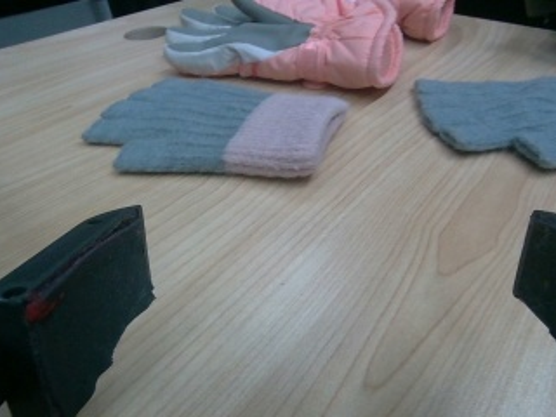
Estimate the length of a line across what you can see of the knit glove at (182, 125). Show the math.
Real size: about 15.7 cm
Edge pixels: (96, 123), (334, 131)
Size in the image = sqrt((334 - 96)^2 + (131 - 123)^2) = 238 px
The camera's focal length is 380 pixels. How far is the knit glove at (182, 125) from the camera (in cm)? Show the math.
Depth = focal length * real size / size in the image = 380 * 15.7 / 238 = 25.1 cm
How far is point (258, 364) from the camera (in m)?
0.130
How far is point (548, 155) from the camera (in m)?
0.207
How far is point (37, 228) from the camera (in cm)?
18.4
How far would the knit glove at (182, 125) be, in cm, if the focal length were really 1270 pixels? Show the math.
Depth = focal length * real size / size in the image = 1270 * 15.7 / 238 = 83.8 cm
